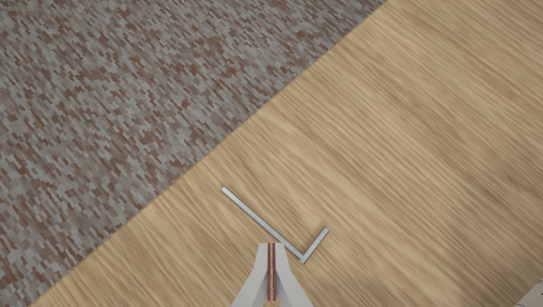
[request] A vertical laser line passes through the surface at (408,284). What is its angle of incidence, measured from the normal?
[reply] about 0°
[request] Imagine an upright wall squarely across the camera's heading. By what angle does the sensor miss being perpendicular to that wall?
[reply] about 17°
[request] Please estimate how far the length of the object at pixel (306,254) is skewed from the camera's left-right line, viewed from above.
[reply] about 40°
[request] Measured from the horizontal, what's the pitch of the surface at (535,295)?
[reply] about 90°
